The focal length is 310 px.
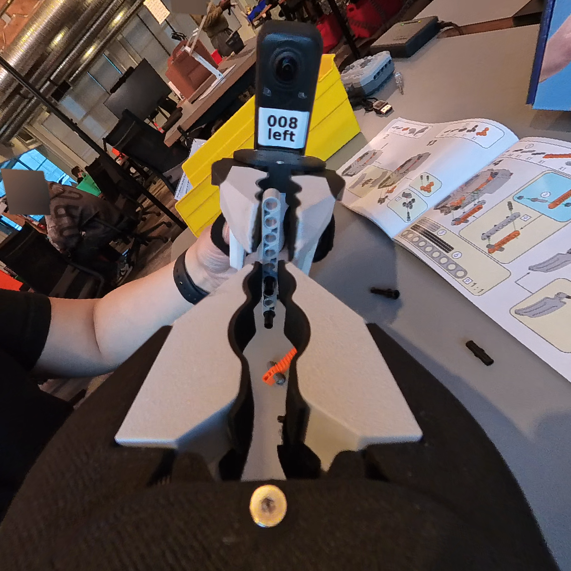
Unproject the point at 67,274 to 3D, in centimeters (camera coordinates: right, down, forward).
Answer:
(-163.5, -8.2, 225.3)

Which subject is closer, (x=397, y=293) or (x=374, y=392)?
(x=374, y=392)

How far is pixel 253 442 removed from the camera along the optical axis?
0.239m

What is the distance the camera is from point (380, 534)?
0.047 metres

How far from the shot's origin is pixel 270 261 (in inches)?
5.40

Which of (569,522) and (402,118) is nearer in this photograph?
(569,522)

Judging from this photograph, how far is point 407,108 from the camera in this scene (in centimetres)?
40.7

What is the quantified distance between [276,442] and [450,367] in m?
0.131

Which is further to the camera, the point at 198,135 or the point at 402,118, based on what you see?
the point at 198,135

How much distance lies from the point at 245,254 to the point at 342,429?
0.449ft

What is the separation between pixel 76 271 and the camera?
2328mm

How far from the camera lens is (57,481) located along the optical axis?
0.055 metres

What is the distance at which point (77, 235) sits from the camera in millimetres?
2698

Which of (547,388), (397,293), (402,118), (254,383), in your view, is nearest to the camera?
(547,388)

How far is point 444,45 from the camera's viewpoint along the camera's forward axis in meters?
0.451

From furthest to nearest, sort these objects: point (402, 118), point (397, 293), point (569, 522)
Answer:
point (402, 118) → point (397, 293) → point (569, 522)

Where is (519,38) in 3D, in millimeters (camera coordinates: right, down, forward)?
(253, -268, 350)

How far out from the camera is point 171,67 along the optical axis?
2.306 metres

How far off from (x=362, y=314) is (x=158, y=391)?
201 mm

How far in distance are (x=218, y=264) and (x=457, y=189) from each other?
0.706 feet

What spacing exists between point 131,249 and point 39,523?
389.4 cm

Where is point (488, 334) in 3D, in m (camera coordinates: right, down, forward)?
(0.119, 0.029, 0.187)

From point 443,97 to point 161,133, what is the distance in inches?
68.44
